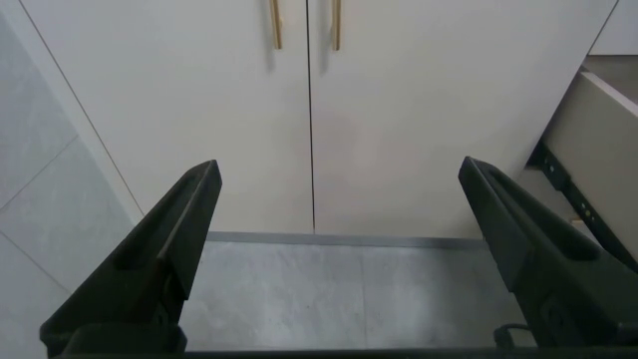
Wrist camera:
Which of the spot at <41, 257> and the spot at <221, 284> is at the front, depth-wise? Reply in plain English. -> Checking the spot at <41, 257> against the spot at <221, 284>, the one with less depth is the spot at <41, 257>.
From where this photo was taken, how far away is the spot at <292, 116>, in cm? Reply in plain English. -> The spot at <292, 116> is at a depth of 47.1 cm.
How long would a straight line from the spot at <41, 257> to the spot at <292, 116> be, in cm? Reply in plain English. -> The vector from the spot at <41, 257> to the spot at <292, 116> has a length of 41.1 cm.
The cupboard doors at <309, 110> — depth, in cm? Reply in plain English. -> Relative to the camera, the cupboard doors at <309, 110> sits at a depth of 46.5 cm.
distance the spot at <61, 268> and the cupboard doors at <309, 110>
Answer in cm. Reply in plain English. -> Measured point to point, the spot at <61, 268> and the cupboard doors at <309, 110> are 44.2 cm apart.
Is the spot at <68, 192> less than 20 cm from the camera? -> no
What is the distance between the camera and the spot at <275, 154>, in cm? Reply in plain English. -> The z-distance from the camera to the spot at <275, 154> is 51.6 cm.
Camera distance of the spot at <566, 145>, in cm? Reply in plain English. -> Measured from the camera, the spot at <566, 145> is 51.2 cm away.
